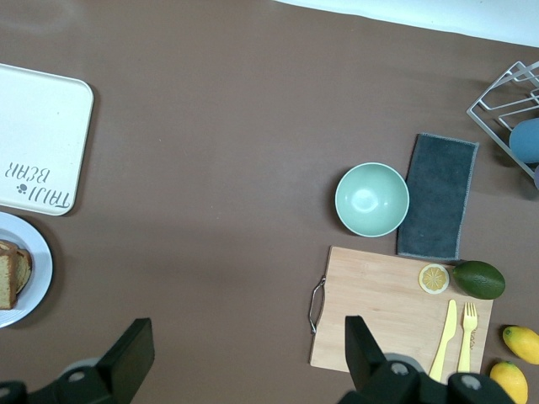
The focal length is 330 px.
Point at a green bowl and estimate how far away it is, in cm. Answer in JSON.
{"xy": [371, 195], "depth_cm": 61.9}
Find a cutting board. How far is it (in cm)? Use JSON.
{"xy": [373, 286], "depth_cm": 62.5}
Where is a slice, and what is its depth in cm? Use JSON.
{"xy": [433, 275], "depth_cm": 62.3}
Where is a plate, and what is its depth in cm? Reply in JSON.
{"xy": [15, 231], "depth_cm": 61.2}
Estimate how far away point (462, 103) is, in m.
0.630
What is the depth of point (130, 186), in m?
0.629
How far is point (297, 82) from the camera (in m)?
0.627
